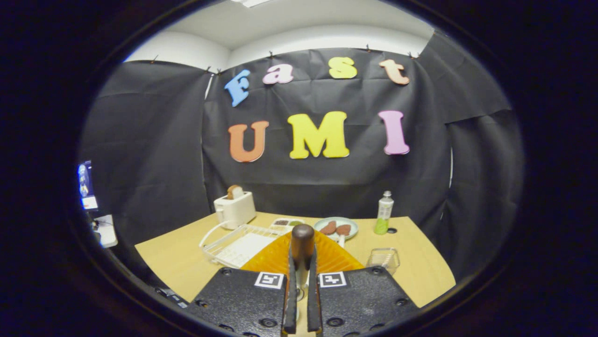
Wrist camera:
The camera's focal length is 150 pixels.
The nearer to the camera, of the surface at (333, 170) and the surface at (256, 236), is the surface at (256, 236).
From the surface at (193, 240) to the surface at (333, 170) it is 86 cm.
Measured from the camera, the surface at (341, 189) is 86 cm away.
